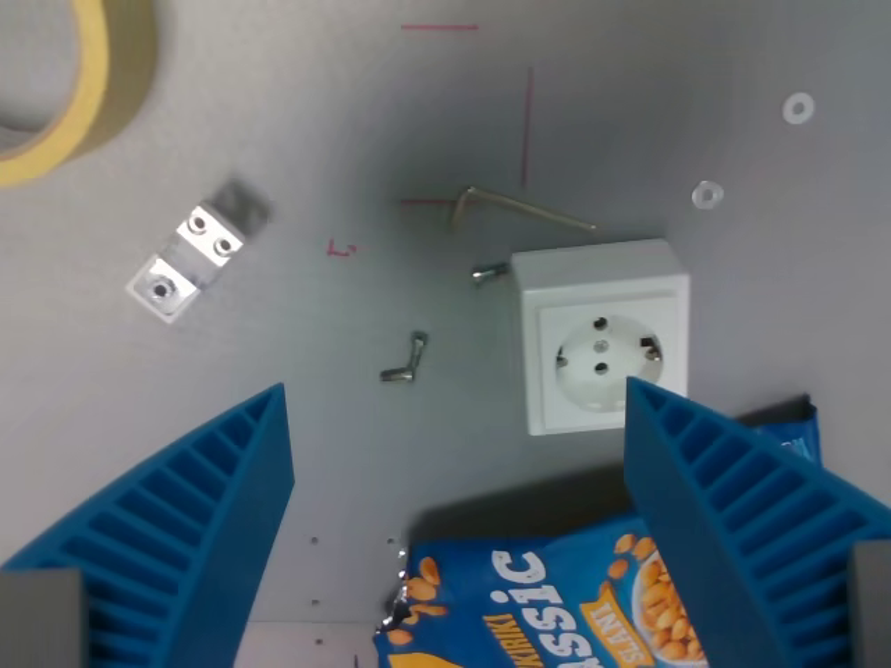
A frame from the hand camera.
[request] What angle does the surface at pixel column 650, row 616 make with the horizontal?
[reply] 14 degrees.
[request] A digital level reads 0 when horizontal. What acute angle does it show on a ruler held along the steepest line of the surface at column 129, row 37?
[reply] 89 degrees.
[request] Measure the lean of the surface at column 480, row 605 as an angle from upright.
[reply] 82 degrees.
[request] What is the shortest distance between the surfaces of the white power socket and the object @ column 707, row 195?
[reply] 2 cm.
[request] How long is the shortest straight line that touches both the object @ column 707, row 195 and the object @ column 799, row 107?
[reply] 3 cm.
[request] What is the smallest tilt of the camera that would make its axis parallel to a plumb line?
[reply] 23 degrees.
